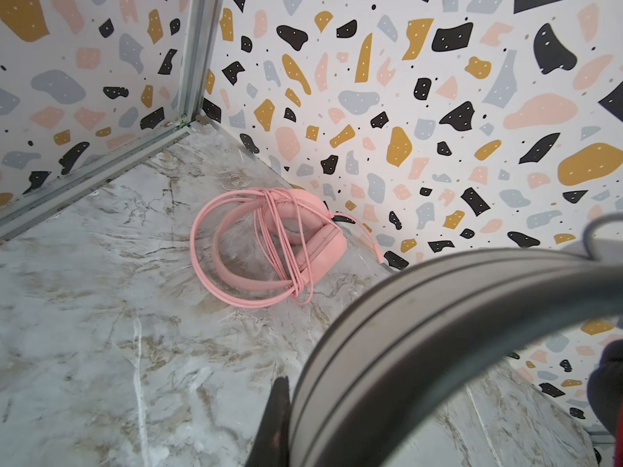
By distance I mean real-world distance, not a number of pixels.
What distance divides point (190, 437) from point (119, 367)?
0.10 m

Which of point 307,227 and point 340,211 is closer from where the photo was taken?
point 307,227

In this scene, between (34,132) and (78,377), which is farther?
(34,132)

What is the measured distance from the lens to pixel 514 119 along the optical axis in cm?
38.3

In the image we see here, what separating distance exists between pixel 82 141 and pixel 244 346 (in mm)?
365

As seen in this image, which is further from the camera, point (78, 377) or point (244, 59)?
point (244, 59)

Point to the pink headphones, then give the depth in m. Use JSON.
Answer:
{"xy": [268, 246], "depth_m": 0.436}

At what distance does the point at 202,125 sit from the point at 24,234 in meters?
0.33

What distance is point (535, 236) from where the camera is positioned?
1.518 feet

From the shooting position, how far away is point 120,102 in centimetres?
40.1

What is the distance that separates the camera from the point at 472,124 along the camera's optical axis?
0.40 meters

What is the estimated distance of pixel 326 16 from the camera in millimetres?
389

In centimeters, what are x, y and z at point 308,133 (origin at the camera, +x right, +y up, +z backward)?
(-0.7, 17.3, -49.8)

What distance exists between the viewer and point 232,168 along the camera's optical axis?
49.0 centimetres

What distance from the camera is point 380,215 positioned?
54.7 cm

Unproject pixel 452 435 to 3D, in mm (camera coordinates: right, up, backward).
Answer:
(237, -319, -436)

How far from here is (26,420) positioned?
0.21 m

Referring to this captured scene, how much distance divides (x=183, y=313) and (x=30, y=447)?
16.0 centimetres
